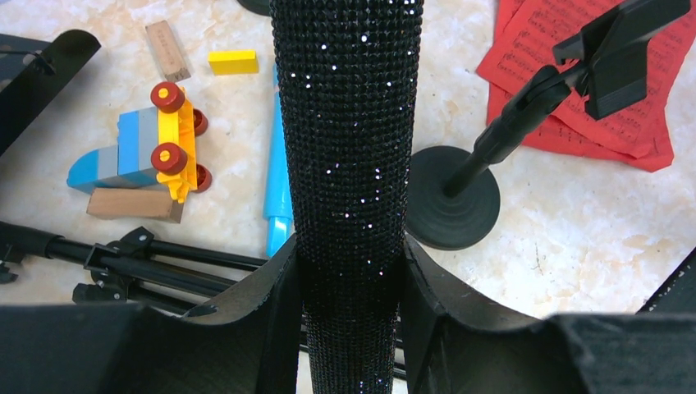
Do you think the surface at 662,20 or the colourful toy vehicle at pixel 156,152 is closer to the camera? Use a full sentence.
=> From the camera's viewpoint, the closer of the surface at 662,20 and the colourful toy vehicle at pixel 156,152 is the surface at 662,20.
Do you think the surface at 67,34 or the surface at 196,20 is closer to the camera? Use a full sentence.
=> From the camera's viewpoint, the closer of the surface at 67,34 and the surface at 196,20 is the surface at 67,34.
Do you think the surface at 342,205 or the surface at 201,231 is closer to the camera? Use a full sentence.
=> From the camera's viewpoint, the closer of the surface at 342,205 and the surface at 201,231 is the surface at 342,205.
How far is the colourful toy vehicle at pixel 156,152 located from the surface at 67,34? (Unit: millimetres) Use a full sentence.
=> The distance of the colourful toy vehicle at pixel 156,152 from the surface at 67,34 is about 157 mm.
